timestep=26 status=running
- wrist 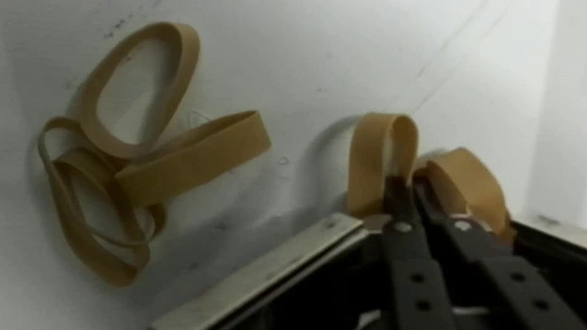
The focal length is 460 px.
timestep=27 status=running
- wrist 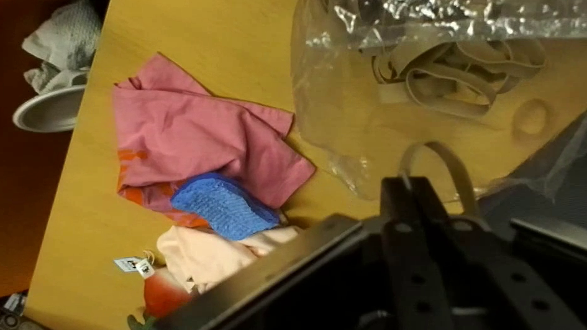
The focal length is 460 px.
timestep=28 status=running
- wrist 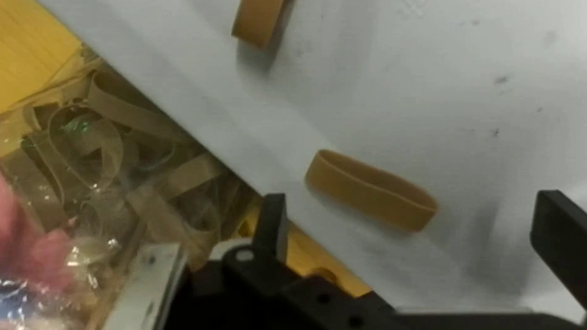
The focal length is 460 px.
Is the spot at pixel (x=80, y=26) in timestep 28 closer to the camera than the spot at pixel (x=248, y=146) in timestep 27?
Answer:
Yes
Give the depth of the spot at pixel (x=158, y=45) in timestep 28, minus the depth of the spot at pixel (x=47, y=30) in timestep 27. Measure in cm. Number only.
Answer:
-51
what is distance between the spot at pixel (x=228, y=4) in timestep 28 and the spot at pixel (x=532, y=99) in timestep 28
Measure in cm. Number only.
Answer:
12
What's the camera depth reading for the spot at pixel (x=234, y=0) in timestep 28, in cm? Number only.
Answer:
16
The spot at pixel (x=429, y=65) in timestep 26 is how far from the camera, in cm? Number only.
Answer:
15
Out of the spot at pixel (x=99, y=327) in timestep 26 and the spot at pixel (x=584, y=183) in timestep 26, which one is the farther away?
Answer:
spot at pixel (x=99, y=327) in timestep 26
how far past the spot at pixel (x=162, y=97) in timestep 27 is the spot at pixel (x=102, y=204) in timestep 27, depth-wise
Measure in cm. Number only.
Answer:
15
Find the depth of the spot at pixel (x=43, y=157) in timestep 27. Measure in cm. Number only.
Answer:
84
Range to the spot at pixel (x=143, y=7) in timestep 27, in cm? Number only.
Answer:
45
